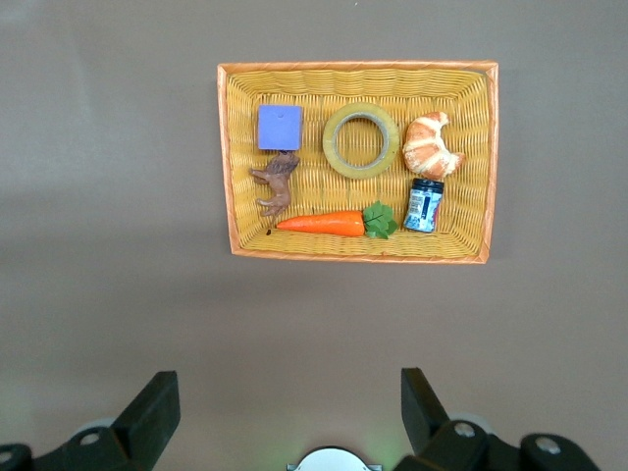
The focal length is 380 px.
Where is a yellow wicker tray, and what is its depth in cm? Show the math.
Pixel: (410, 88)
Edges: (223, 161), (497, 161)
Size in the image = 497 − 223 = 274 px
Actual size ≈ 39.5 cm
Distance from the camera = focal length × actual size ÷ size in the image = 380 × 39.5 ÷ 274 = 54.8 cm
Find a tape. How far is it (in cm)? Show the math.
Pixel: (369, 112)
Edges: (323, 141), (398, 141)
Size in the image = 398 − 323 = 75 px
Actual size ≈ 11.3 cm
Distance from the camera = focal length × actual size ÷ size in the image = 380 × 11.3 ÷ 75 = 57.3 cm
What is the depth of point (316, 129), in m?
0.60
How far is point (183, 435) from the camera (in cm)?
73.4
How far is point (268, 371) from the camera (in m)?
0.69
